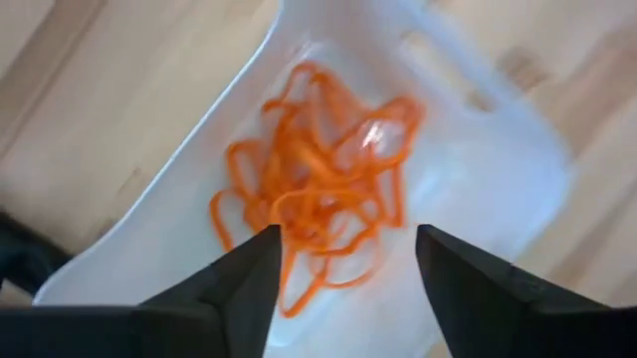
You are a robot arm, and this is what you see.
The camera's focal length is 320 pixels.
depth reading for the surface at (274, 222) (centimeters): 18.9
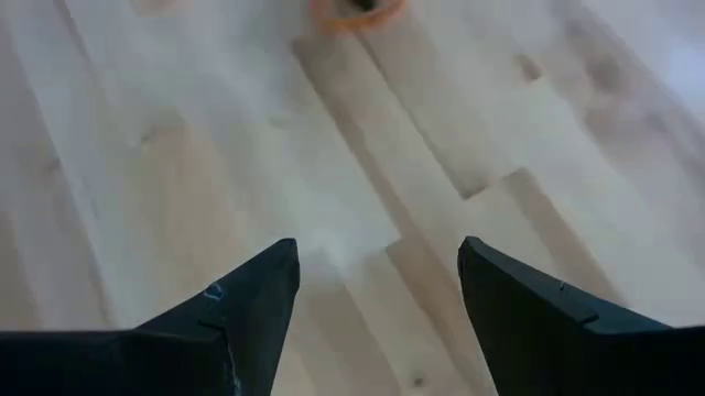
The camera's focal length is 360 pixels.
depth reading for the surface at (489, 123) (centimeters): 22.6
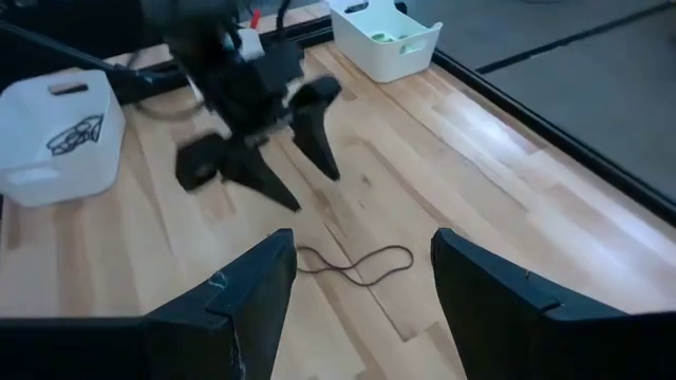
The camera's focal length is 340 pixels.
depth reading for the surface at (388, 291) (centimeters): 37.2
